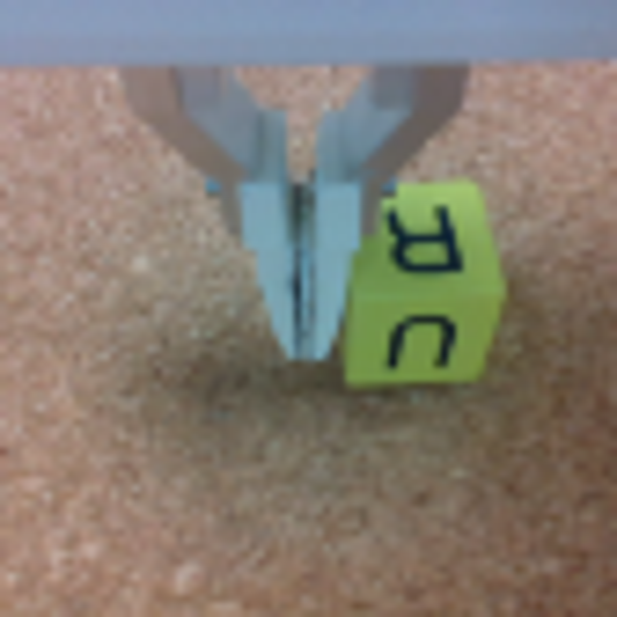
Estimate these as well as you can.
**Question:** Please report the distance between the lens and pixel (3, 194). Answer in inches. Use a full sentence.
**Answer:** The range from the camera to pixel (3, 194) is 10.3 in.

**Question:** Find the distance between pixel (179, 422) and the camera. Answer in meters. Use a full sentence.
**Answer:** Pixel (179, 422) has a depth from the camera of 0.200 m.

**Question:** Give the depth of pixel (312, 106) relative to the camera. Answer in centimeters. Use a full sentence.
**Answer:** The range from the camera to pixel (312, 106) is 26.2 cm.

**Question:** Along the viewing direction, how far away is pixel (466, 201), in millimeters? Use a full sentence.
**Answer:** The z-distance from the camera to pixel (466, 201) is 173 mm.

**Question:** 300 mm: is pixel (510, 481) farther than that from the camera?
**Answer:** no

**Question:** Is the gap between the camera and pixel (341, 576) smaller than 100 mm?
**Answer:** no

